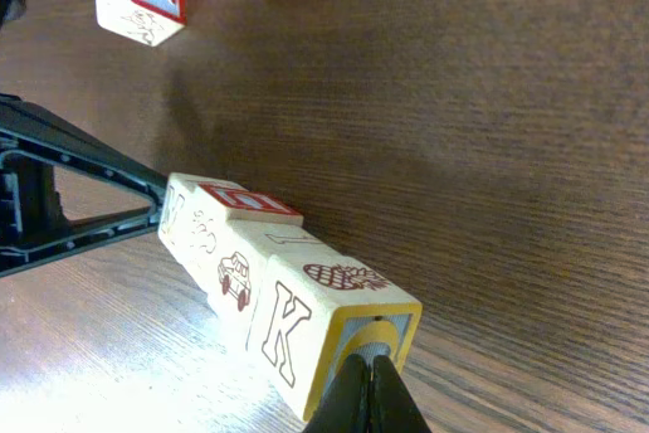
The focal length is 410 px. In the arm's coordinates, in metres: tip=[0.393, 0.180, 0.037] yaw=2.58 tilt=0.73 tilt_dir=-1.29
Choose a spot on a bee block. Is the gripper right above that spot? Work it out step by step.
Bee block: at (333, 312)
Going straight down, the gripper lands at: (445, 335)
Offset right in the picture: about -0.003 m
Offset up in the picture: about 0.015 m
Picture right, in the arm's axes = (cos(yaw), sin(yaw)) = (cos(2.58), sin(2.58)) = (-0.846, 0.533)
Picture up, in the arm's axes = (-sin(yaw), cos(yaw)) = (-0.533, -0.846)
Move = offset right * picture right + offset up * picture up = -0.003 * (-0.846, 0.533) + 0.015 * (-0.533, -0.846) = (-0.005, -0.014) m
Target = tip + move = (0.393, 0.180) + (-0.005, -0.014) = (0.388, 0.166) m
Distance to move = sqrt((-0.005)^2 + (-0.014)^2) = 0.015 m
Lined up (within 0.02 m)? 0.015 < 0.02, so yes
